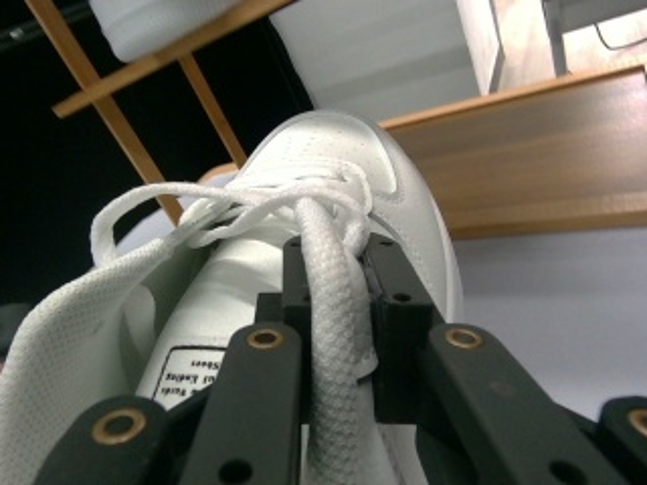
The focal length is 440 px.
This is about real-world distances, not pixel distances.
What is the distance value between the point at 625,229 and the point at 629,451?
249mm

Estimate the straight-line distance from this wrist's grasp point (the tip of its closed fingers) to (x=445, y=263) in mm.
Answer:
67

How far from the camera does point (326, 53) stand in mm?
1922

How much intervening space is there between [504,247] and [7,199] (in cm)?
123.4

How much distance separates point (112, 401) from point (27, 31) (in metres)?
1.438

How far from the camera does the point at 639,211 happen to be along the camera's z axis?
25.6 cm

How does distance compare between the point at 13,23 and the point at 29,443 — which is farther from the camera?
the point at 13,23

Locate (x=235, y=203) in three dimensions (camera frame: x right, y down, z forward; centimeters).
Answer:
(-3.3, -1.5, 16.4)

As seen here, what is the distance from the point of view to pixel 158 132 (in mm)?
1489

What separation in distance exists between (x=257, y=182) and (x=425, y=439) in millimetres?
124

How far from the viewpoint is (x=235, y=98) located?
70.38 inches

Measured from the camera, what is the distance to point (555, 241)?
27.7 centimetres

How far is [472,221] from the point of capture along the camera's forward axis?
1.016 feet

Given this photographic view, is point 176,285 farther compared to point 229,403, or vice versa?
point 176,285

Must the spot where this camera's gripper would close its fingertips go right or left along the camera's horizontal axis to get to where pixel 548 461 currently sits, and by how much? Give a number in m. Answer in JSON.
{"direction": "right", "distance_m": 0.023}

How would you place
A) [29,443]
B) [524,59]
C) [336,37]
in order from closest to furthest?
[29,443]
[336,37]
[524,59]

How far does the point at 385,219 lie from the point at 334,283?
73 millimetres

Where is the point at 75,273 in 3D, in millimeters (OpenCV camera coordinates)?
(-717, 91, 1230)

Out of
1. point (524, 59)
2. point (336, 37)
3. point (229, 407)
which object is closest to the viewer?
point (229, 407)

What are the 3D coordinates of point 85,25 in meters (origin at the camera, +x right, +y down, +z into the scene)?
(-0.730, -0.668, 1.301)

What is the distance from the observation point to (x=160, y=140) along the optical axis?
1.497m

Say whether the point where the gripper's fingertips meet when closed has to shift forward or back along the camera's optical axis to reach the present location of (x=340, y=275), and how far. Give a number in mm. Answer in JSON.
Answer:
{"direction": "back", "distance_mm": 22}

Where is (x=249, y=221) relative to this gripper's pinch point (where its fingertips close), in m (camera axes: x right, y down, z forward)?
(-0.030, -0.014, 0.045)

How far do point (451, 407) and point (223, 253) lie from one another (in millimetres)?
111

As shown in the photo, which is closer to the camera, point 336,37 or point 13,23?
point 13,23

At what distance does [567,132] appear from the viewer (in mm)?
356

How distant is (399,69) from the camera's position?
1.856m
